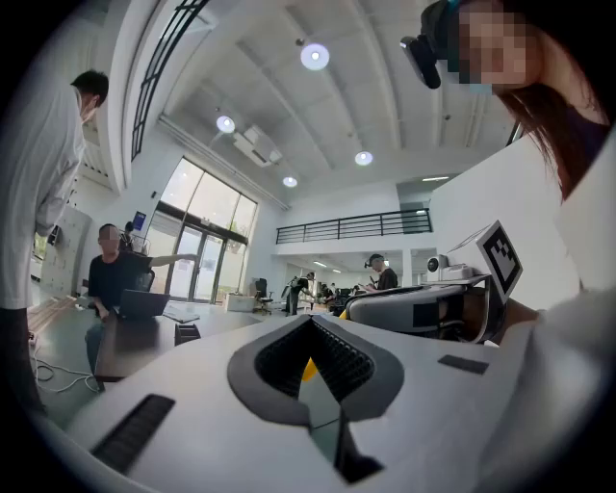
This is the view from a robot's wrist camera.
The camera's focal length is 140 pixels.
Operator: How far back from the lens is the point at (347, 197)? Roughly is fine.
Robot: About 522cm.
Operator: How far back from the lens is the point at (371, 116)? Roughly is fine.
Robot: About 350cm.
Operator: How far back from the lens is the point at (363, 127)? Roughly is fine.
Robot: About 386cm.
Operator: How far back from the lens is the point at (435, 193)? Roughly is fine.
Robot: About 308cm.
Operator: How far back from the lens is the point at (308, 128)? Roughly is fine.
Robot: About 401cm.
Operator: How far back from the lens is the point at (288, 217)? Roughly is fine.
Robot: About 651cm.
